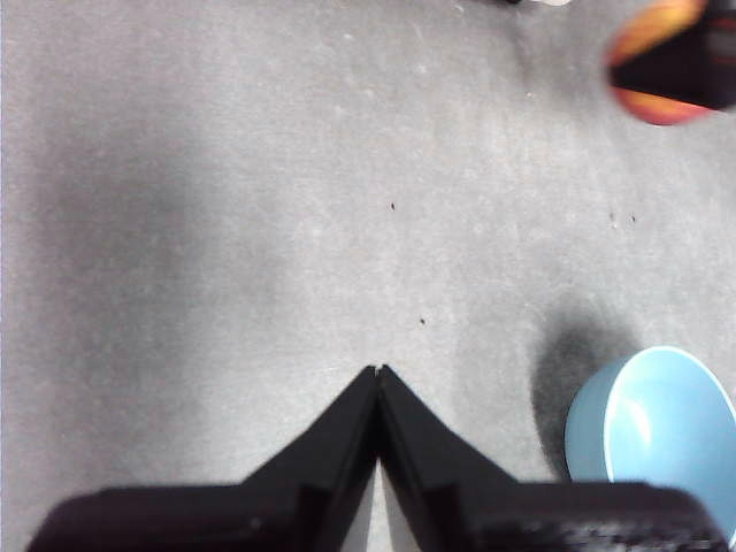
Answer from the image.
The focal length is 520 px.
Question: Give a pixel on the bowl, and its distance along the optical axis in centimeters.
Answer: (652, 424), 35.4 cm

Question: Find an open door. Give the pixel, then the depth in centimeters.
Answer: I don't see the open door anywhere in the frame.

